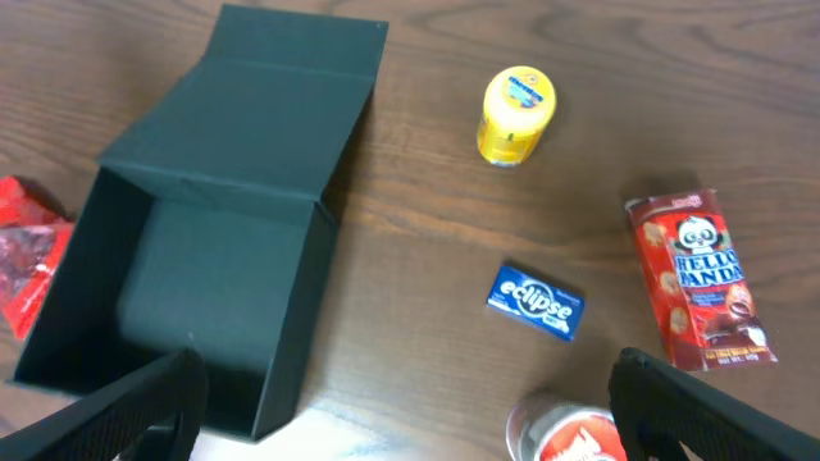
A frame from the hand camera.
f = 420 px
Q: Give me the longest visible dimension of the red biscuit pack located at (713, 334). (in cm) Number only.
A: 13.9
Q: Tell me the distance between the camera and the red biscuit pack located at (713, 334). (in cm) Number only.
A: 32.0
